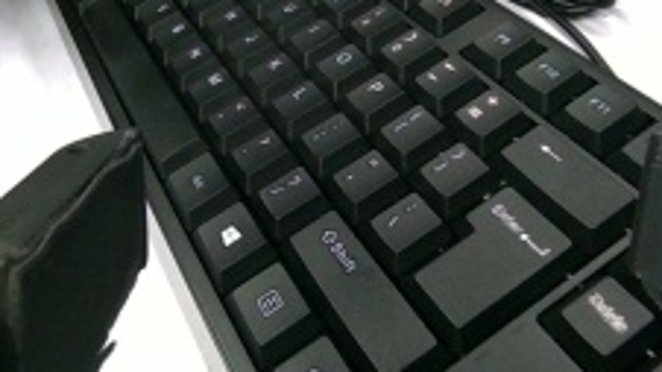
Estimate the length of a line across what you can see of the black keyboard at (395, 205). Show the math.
Physical size ≈ 12.8 cm
Edges: (194, 299), (638, 93)
Apparent size = √((638 - 194)² + (299 - 93)²) = 489 px
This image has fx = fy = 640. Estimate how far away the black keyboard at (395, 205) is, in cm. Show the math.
Depth = focal length × physical size / apparent size = 640 × 12.8 / 489 = 16.8 cm
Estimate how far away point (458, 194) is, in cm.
16.1
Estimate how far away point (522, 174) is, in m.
0.159
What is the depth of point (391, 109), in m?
0.188
